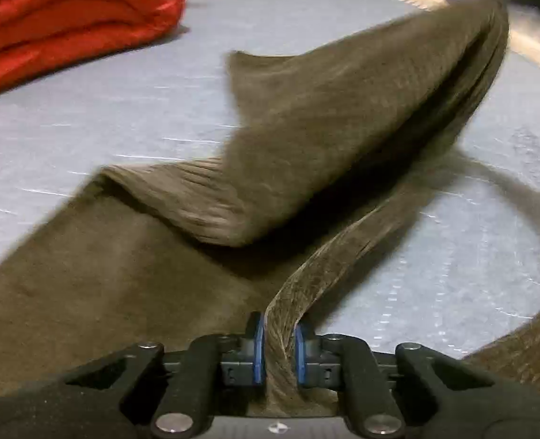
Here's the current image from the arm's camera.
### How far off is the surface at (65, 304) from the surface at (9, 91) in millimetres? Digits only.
527

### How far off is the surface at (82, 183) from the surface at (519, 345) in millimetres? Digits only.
363

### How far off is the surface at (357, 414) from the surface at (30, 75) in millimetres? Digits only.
702

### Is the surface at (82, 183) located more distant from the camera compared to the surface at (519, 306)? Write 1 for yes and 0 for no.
1

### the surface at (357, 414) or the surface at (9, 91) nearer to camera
surface at (357, 414)

